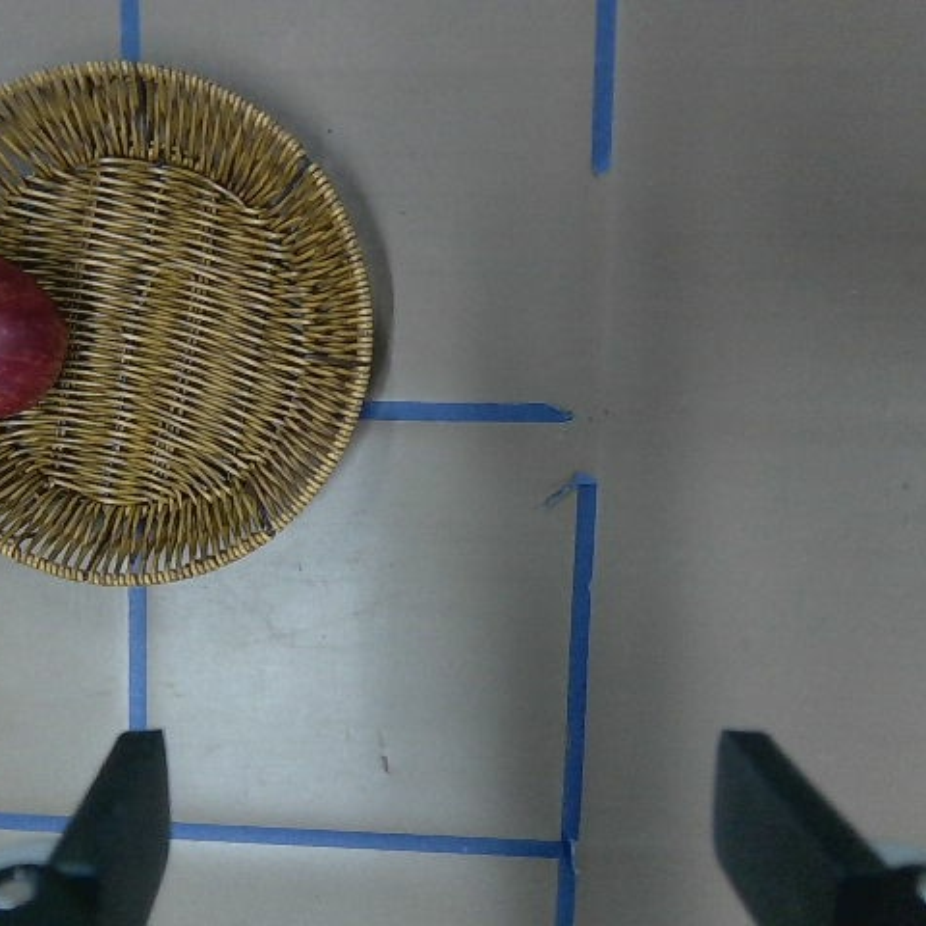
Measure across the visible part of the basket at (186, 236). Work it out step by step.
Real span ≈ 25.3 cm
Edges: (117, 62), (117, 585)
Apparent span = 585 - 62 = 523 px
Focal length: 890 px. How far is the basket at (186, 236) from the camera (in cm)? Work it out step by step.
Depth = focal length · real span / apparent span = 890 · 25.3 / 523 = 43.1 cm
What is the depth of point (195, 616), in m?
0.490
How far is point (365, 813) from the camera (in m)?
0.495
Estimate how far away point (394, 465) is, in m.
0.475
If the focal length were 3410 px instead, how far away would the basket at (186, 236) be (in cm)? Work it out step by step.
Depth = focal length · real span / apparent span = 3410 · 25.3 / 523 = 165.0 cm
